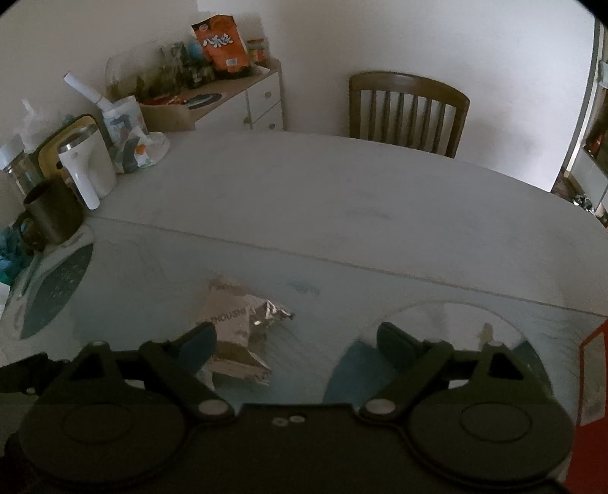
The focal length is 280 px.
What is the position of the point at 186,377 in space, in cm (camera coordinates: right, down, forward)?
(-3.0, 3.2, 6.8)

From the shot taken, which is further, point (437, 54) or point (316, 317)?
point (437, 54)

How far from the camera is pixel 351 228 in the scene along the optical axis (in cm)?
34.5

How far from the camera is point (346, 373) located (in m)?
0.23

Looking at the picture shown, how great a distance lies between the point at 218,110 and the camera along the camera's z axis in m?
0.68

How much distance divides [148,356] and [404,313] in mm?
243

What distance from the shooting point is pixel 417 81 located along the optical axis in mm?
824

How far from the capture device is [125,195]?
441 millimetres

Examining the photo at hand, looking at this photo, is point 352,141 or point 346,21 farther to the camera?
point 346,21

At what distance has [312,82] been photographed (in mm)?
991

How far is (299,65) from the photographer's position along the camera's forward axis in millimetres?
947

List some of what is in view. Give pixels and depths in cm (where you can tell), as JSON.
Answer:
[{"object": "red box", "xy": [589, 384]}, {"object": "foil packet", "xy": [239, 327], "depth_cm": 21.8}]

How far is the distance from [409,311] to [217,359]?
18.7cm

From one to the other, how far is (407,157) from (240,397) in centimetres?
45.2

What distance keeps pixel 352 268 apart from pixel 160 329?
0.708ft

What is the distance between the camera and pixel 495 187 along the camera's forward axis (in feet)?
1.30

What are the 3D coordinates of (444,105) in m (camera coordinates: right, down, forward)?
(0.553, -0.581, 0.844)

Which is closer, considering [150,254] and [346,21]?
[150,254]
